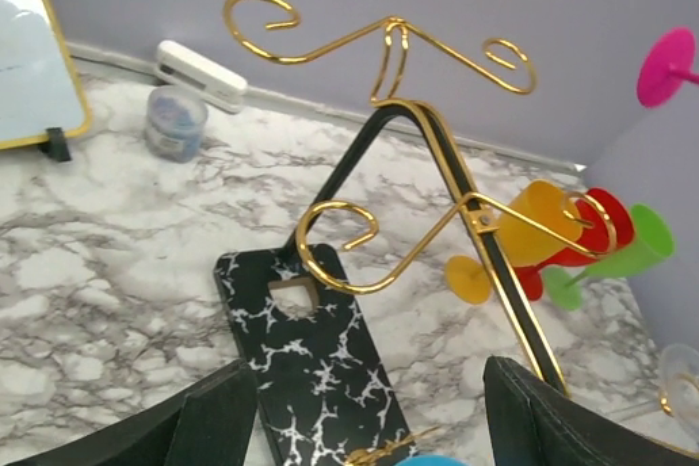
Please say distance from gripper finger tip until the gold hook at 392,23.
Distance is 30.5 centimeters.
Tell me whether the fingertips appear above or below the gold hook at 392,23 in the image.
In the image, the fingertips are below the gold hook at 392,23.
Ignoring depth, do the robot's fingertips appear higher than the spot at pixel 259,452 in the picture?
Yes.
